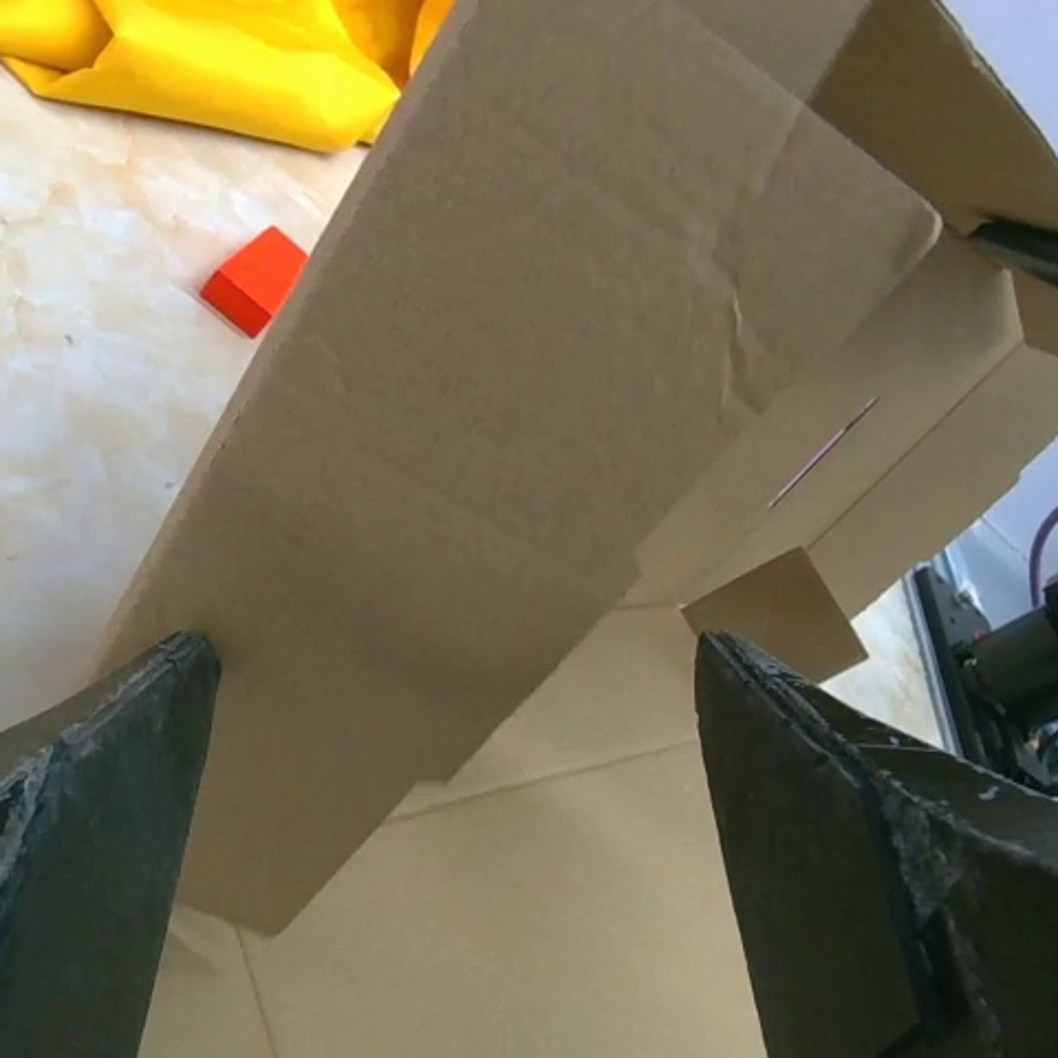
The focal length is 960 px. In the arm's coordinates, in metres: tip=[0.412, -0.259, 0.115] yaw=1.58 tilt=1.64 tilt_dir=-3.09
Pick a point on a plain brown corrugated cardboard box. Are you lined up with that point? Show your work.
Plain brown corrugated cardboard box: at (631, 287)
Where the gripper would land if it went straight down: (449, 652)
Error right in the picture ≈ -0.011 m (measured parallel to the ground, though from here the point appears right of the landing spot)
Error up in the picture ≈ 0.014 m
Picture right, in the arm's axes = (cos(yaw), sin(yaw)) = (cos(1.58), sin(1.58)) = (-0.009, 1.000)
Picture up, in the arm's axes = (-sin(yaw), cos(yaw)) = (-1.000, -0.009)
Move = error right × picture right + error up × picture up = -0.011 × (-0.009, 1.000) + 0.014 × (-1.000, -0.009) = (-0.014, -0.011) m
Target = tip + move = (0.412, -0.259) + (-0.014, -0.011) = (0.398, -0.270) m
Length of the move = √((-0.014)² + (-0.011)²) = 0.018 m
Lined up (within 0.02 m)? 0.018 < 0.02, so yes
